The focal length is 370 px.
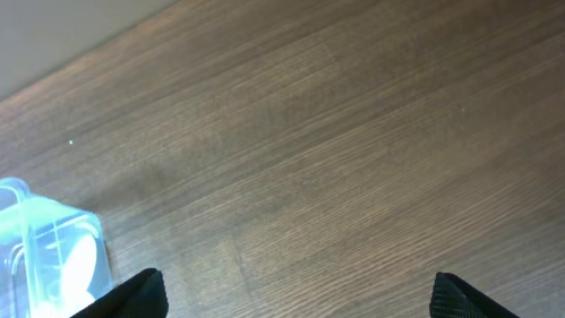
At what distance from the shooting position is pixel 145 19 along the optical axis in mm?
445

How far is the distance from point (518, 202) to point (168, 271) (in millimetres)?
313

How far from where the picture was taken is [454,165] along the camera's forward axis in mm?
316

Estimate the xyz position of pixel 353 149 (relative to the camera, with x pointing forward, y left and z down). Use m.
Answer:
(0.340, -0.067, -0.008)

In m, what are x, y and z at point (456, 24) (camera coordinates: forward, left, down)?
(0.355, -0.174, -0.134)

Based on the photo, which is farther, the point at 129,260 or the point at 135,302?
the point at 129,260

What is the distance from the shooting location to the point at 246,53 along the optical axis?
1.308ft

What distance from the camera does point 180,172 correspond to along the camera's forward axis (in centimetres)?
37.4

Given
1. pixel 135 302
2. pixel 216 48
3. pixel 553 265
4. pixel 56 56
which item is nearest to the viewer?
pixel 135 302

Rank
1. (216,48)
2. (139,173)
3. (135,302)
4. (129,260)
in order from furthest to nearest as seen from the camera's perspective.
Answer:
1. (216,48)
2. (139,173)
3. (129,260)
4. (135,302)

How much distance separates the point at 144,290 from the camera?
84 mm

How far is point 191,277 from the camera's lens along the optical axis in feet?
1.113

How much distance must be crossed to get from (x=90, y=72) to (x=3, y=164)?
140 millimetres

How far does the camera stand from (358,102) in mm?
354

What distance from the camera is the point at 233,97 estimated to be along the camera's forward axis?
0.386 metres

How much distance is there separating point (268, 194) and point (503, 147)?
8.37 inches

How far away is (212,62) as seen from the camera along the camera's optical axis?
0.405 meters

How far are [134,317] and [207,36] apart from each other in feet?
1.256

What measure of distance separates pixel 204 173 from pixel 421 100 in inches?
8.71

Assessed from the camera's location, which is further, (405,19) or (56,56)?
(56,56)

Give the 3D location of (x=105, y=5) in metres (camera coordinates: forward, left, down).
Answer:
(0.410, 0.195, -0.171)

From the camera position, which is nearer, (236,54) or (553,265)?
(553,265)

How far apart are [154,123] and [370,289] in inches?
10.72
